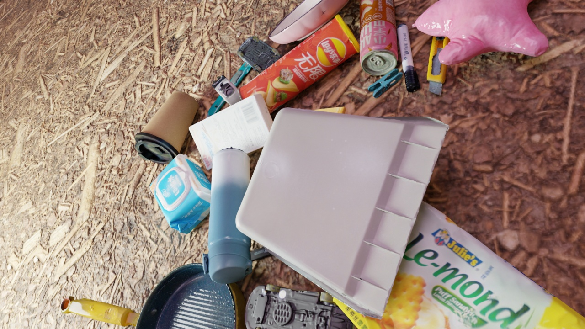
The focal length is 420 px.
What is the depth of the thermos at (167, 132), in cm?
84.0
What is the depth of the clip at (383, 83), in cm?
64.6
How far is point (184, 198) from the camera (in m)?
0.71
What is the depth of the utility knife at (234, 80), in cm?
84.8
